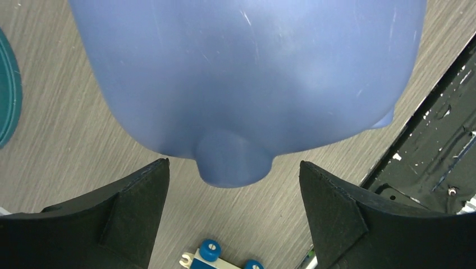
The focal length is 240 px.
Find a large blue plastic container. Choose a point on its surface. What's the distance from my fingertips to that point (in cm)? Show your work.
Where the fingertips would meet: at (233, 165), depth ~ 14.9 cm
Large blue plastic container: at (243, 81), depth ~ 9.8 cm
Forward = object depth - fingertip depth = 9.8 - 14.9 = -5.1 cm
Right of the fingertips ~ 0.5 cm
Down from the fingertips ~ -4.0 cm
Distance = sqrt(forward**2 + right**2 + down**2) = sqrt((-5.1)**2 + 0.5**2 + (-4.0)**2) = 6.5 cm
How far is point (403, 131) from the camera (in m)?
0.275
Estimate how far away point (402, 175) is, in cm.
28.3
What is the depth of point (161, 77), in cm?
10.2
